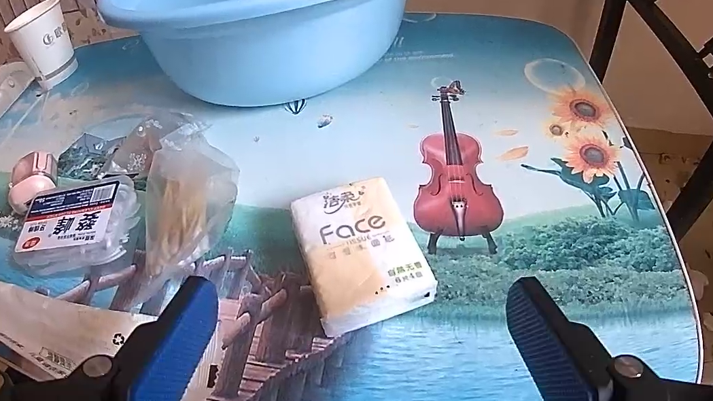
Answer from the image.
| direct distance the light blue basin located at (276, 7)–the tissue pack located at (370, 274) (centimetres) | 12.9 |
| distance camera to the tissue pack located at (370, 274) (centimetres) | 16.1 |
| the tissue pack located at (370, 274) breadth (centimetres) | 4.6 |
